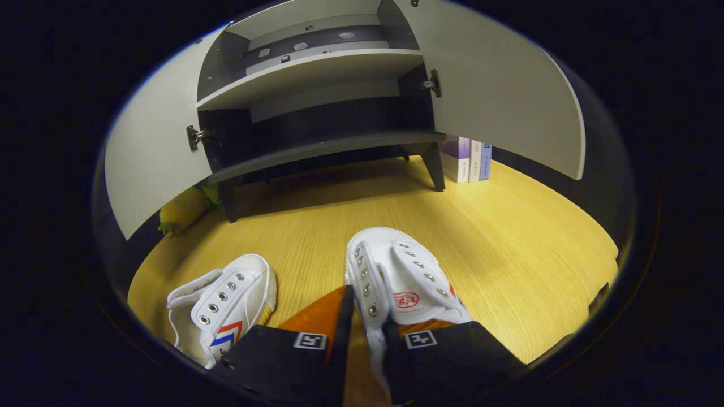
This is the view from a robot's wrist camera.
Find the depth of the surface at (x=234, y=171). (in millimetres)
About 272 mm.
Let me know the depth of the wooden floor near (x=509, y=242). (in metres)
About 0.185 m.
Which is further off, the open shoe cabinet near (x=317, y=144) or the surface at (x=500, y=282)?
The open shoe cabinet near (x=317, y=144).
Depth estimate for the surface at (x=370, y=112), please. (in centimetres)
About 48.0 cm.
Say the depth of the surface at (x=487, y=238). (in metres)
About 0.205 m.
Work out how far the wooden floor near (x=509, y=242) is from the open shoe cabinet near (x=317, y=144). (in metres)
About 0.360 m.
